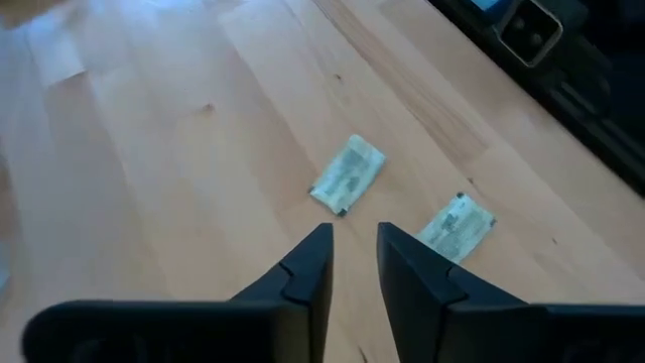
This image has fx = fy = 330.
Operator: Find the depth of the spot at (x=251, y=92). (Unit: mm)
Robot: Estimated at 297 mm.
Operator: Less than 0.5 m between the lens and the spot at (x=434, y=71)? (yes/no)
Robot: Yes.
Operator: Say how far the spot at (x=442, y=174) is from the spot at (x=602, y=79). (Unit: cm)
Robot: Just about 15.0 cm.
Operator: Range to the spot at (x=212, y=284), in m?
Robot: Close to 0.239 m.
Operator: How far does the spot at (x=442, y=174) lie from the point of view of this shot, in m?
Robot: The depth is 0.248 m.
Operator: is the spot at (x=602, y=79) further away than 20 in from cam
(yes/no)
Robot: No.
